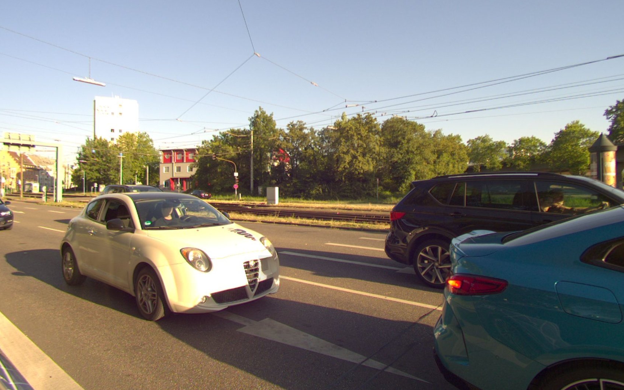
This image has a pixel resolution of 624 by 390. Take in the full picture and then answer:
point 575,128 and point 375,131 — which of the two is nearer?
point 375,131

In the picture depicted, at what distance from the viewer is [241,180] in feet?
215

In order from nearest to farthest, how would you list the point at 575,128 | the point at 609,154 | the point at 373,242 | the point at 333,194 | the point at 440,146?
the point at 373,242 < the point at 609,154 < the point at 333,194 < the point at 440,146 < the point at 575,128

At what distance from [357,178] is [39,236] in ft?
144

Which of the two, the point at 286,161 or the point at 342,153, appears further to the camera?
the point at 286,161

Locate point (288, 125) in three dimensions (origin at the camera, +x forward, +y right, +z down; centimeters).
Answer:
(5686, -357, -1049)

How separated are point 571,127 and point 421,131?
43116mm

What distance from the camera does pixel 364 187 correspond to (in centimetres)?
4816

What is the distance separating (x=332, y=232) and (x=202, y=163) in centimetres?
5820

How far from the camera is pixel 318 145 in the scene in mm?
61766

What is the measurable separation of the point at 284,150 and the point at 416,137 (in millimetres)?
19239

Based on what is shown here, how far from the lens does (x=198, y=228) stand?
4.65 m

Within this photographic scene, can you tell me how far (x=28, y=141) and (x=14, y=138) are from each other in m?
1.11

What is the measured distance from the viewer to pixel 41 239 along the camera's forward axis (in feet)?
36.9

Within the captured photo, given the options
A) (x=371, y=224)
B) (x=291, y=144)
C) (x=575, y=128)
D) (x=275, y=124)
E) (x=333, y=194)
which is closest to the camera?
(x=371, y=224)

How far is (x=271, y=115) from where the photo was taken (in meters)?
60.5

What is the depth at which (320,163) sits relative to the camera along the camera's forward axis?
53210mm

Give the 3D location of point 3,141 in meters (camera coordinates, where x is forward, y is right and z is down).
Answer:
(33.11, -28.79, -4.89)

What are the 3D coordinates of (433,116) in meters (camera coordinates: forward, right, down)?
(21.24, 6.94, -4.35)

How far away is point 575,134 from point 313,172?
55241mm

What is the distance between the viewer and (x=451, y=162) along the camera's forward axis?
59782 millimetres

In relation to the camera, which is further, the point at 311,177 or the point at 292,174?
the point at 292,174

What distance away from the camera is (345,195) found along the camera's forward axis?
1901 inches
